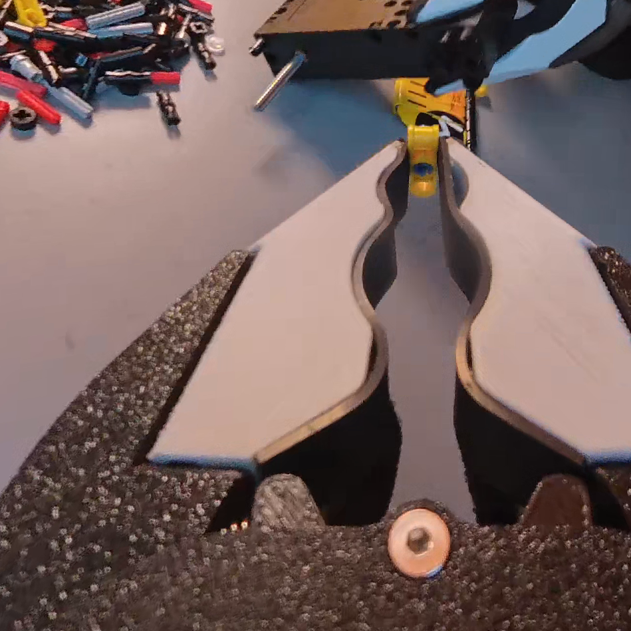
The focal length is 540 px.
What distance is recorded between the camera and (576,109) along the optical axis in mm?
307

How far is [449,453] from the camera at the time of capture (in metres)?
0.196

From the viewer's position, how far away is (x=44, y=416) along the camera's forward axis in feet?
0.568

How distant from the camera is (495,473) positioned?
0.254 feet

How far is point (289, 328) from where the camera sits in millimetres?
86

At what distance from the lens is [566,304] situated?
0.262ft

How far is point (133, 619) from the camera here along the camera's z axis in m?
0.058

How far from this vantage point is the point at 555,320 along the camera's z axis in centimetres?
7.8

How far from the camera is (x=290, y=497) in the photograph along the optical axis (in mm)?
66

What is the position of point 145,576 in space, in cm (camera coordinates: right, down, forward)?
(-1.4, 2.3, 6.0)
